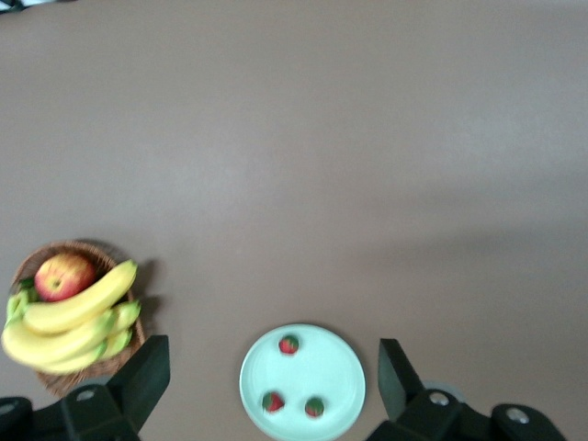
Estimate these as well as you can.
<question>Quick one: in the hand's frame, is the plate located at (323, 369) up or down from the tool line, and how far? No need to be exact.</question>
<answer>Down: 21 cm</answer>
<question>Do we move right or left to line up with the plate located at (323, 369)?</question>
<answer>Right</answer>
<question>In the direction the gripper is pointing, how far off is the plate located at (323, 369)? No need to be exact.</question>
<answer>About 39 cm</answer>
